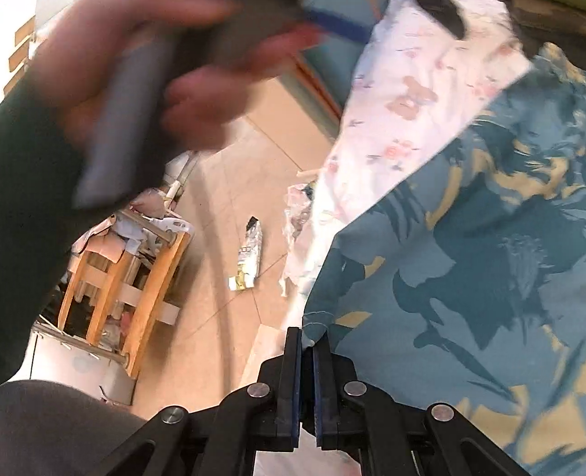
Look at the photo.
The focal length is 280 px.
depth of the spot at (223,86)
Answer in mm. Format: JSON Answer: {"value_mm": 82}
Farther one, the spot at (396,301) or the spot at (233,32)? Format: JSON Answer: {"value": "spot at (396,301)"}
does the camera sit more than 2000 millimetres from the spot at (92,247)
Format: JSON Answer: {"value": false}
